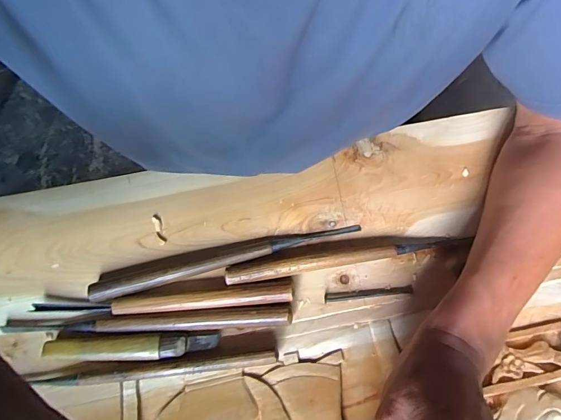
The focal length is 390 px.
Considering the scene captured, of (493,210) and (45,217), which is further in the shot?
(45,217)

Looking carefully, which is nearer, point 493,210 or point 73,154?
point 493,210

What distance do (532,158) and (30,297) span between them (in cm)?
45.8

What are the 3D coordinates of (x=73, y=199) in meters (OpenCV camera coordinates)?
(-0.200, -0.010, 0.397)

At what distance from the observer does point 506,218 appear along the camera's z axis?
0.308 m

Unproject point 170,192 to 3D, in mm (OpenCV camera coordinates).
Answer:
(-105, -17, 384)

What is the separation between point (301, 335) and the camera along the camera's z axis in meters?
0.346

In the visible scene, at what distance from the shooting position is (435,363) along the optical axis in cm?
26.2

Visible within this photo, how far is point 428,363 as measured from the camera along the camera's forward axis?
0.262 meters

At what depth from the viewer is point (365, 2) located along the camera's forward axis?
0.213 metres

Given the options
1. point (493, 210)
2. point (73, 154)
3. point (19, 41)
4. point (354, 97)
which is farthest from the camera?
point (73, 154)

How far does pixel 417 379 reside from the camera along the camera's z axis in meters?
0.253

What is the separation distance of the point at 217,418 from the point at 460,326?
0.671ft

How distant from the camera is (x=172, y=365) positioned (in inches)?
13.07

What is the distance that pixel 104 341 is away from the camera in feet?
1.120

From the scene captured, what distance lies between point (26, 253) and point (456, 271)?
39.9 centimetres

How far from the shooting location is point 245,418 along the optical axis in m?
0.317

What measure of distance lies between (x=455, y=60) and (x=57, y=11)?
0.253 m

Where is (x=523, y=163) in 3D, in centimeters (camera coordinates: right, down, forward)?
(21.0, -4.0, 32.3)

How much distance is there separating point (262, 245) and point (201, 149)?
102 millimetres

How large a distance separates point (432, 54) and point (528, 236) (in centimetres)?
16.1

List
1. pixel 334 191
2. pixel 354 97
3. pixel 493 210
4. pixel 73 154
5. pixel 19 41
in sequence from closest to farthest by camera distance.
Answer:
pixel 19 41 → pixel 354 97 → pixel 493 210 → pixel 334 191 → pixel 73 154

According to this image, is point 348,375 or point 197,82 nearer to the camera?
point 197,82
